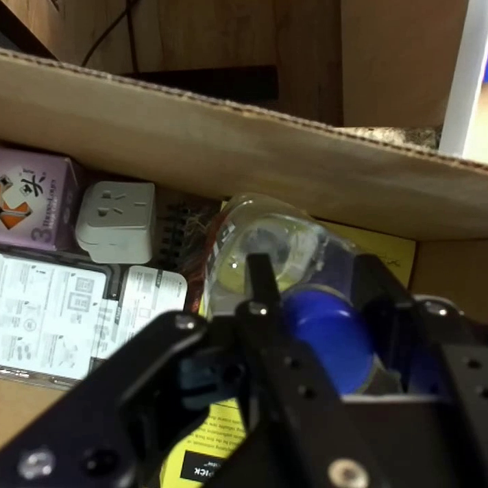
### Because of the purple cube carton at column 21, row 202, which side of the frame is the safe lane, left or right? Return JSON.
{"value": "right"}

### Drawing a vertical divider line midway between the blue cap at column 323, row 319 and the white plug adapter, which side of it is the blue cap at column 323, row 319 on, right or left? Return JSON.
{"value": "right"}

### If the hand sits mid-frame, which side of it, left or right, has less room to spare because of the purple cube carton at column 21, row 202? Return JSON.
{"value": "left"}

### Filling the blank in 'the blue cap at column 323, row 319 is to the ___ of the white plug adapter', which word makes it true, left or right? Return JSON.
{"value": "right"}

### A list sorted from nearest to farthest from the camera puts the white plug adapter before the blue cap at column 323, row 319. Is that order wrong or correct? Return JSON.
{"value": "wrong"}

